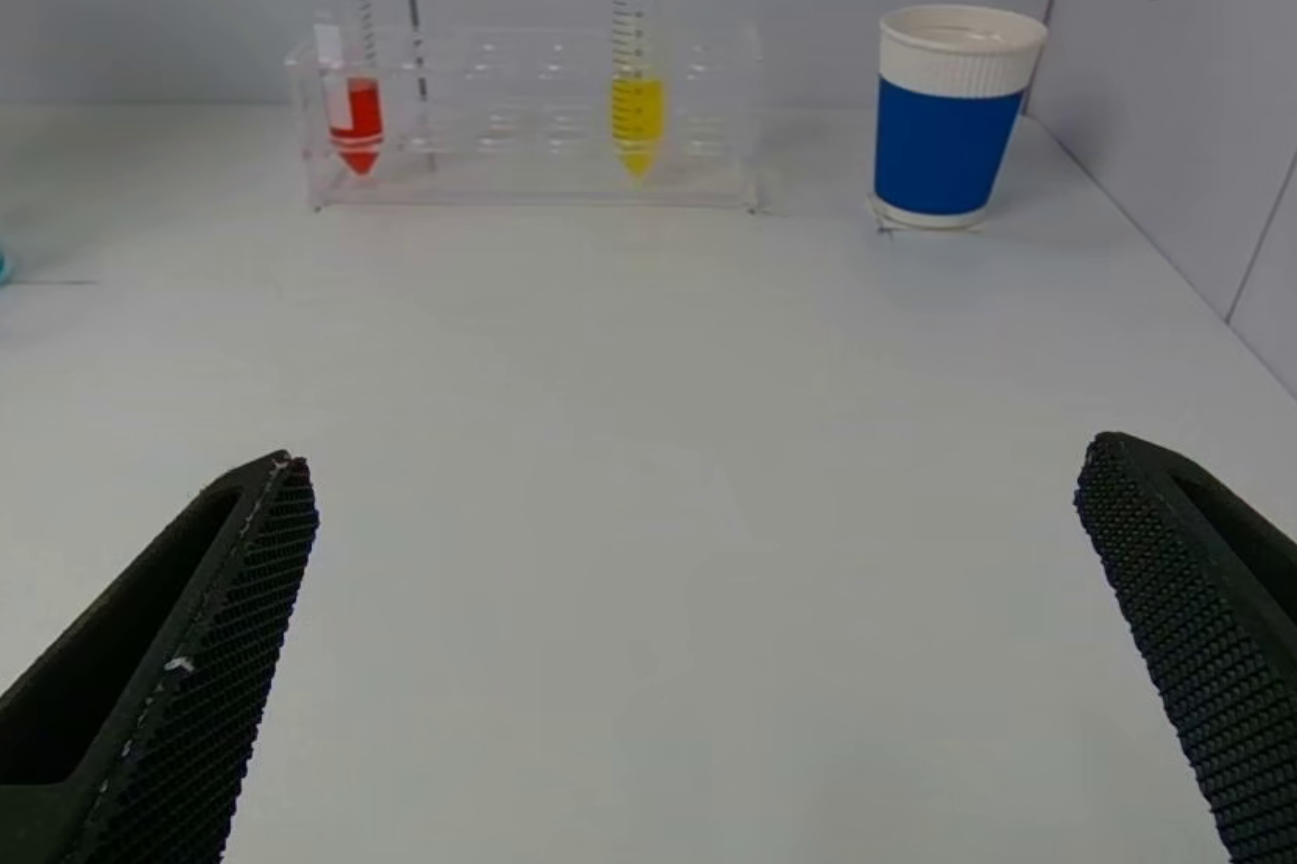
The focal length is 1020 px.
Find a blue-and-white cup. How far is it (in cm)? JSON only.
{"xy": [961, 49], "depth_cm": 45.7}
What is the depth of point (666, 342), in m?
0.429
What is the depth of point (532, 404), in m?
0.390
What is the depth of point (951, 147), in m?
0.485
